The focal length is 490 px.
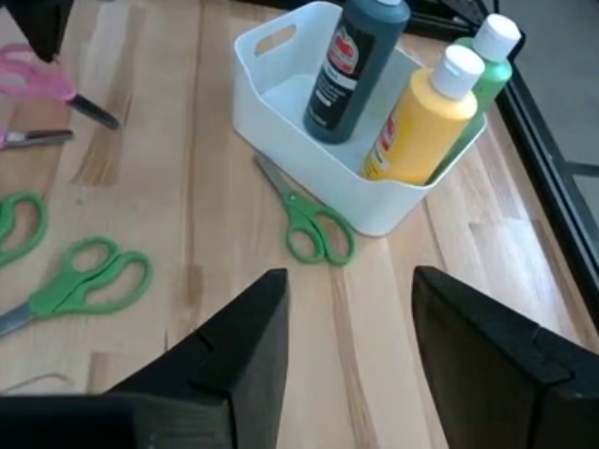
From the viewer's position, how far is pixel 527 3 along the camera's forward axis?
2821 mm

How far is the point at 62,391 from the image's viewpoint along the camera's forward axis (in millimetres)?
291

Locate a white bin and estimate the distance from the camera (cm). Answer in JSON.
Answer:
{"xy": [332, 170], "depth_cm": 38.3}

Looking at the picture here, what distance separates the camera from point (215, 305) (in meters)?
0.34

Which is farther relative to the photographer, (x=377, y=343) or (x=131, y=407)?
(x=377, y=343)

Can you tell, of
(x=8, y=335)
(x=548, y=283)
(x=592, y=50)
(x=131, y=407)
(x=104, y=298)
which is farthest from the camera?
(x=592, y=50)

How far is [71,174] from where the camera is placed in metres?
0.37

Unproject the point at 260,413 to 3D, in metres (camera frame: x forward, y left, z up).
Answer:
(0.075, 0.006, -0.029)

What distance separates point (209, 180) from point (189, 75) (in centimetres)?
12.8

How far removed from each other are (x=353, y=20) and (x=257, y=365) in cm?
33.9

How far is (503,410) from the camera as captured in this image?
0.238 ft

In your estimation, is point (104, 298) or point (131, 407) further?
point (104, 298)

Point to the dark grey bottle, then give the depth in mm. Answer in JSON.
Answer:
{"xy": [353, 48], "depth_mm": 375}

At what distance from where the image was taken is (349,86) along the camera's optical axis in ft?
1.31

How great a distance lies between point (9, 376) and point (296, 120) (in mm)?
306

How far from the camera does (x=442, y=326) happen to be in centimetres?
9.4

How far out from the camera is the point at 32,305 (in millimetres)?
307

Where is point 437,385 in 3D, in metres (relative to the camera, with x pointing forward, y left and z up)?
(0.102, -0.029, -0.033)

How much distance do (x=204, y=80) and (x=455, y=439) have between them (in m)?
0.43
